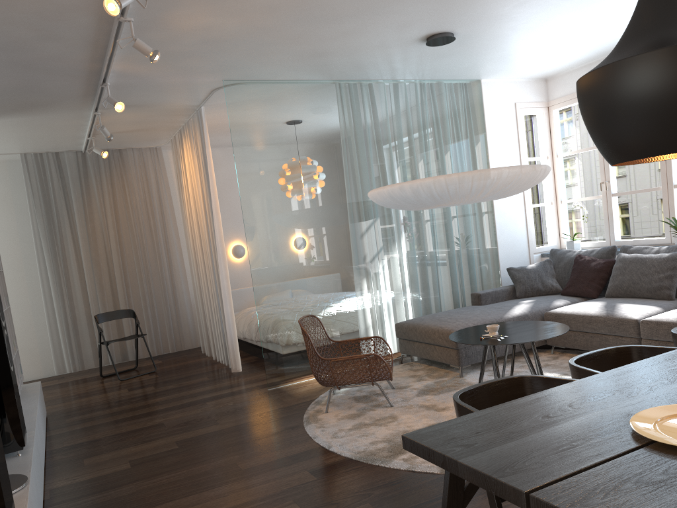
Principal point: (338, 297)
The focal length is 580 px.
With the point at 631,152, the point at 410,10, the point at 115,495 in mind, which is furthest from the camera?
the point at 410,10

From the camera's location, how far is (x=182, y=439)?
4.27 metres

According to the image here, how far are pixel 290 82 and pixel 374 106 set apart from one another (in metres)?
0.89

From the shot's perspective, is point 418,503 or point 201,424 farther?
point 201,424

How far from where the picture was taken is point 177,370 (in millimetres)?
6908

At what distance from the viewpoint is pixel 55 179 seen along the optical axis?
7204 mm

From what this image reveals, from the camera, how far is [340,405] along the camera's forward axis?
4580 millimetres

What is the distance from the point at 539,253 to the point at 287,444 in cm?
423

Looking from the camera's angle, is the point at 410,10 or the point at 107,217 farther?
the point at 107,217

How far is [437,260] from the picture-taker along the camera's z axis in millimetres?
6166

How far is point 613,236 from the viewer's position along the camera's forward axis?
6258 millimetres

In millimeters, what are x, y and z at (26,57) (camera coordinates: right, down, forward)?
(-2127, -1634, 3982)

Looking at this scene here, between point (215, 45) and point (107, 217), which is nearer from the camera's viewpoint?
point (215, 45)

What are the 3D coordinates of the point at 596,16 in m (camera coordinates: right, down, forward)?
(2.07, -2.26, 4.69)

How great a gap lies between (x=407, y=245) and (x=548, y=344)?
1.68 metres

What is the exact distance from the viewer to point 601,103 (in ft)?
4.64

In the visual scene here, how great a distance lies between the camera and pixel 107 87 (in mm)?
4661

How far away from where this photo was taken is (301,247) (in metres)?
5.48

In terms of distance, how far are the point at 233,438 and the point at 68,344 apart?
13.6 ft

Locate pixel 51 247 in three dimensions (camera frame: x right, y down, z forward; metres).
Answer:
(-3.53, -0.62, 7.18)

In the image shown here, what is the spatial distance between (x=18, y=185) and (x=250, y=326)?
3.50 meters

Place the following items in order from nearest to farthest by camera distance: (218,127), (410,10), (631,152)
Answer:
(631,152) < (410,10) < (218,127)

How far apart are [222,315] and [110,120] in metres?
2.31
